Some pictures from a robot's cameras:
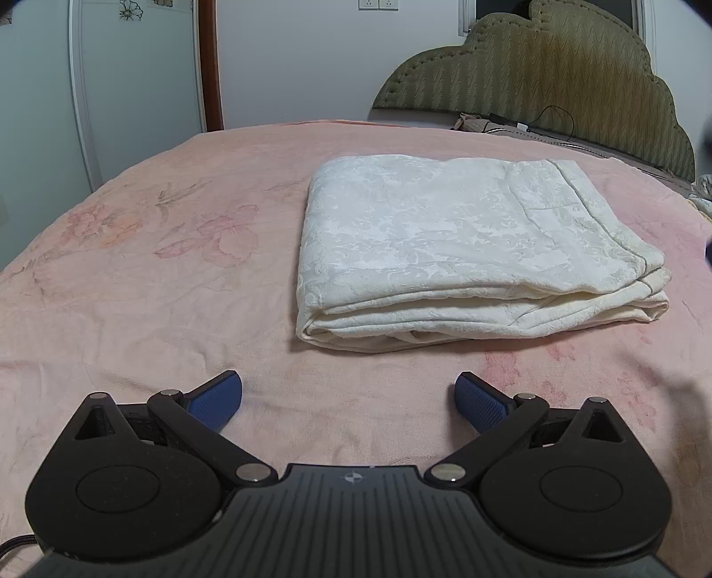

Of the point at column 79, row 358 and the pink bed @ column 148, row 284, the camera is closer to the point at column 79, row 358.
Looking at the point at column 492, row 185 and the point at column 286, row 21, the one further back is the point at column 286, row 21.
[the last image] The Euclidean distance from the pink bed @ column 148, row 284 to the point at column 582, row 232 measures 310 mm.
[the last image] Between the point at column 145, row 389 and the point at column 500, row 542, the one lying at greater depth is the point at column 145, row 389.
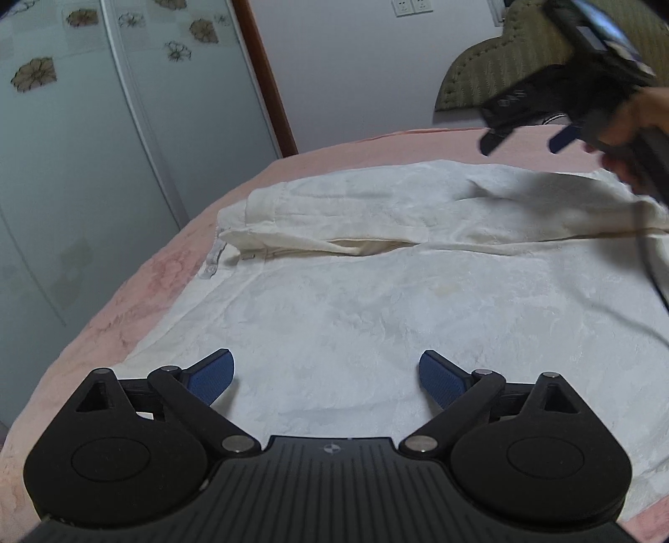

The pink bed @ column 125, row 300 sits 303 mm from the camera.
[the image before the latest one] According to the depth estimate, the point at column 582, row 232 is 203 mm from the camera.
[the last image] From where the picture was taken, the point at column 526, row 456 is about 51 mm away.
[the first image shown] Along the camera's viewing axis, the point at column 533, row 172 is 255 mm out.
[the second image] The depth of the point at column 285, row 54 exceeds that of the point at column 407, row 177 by 1003 mm.
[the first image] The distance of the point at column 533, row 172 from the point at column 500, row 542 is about 298 mm.
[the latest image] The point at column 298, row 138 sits 1560 mm from the camera.
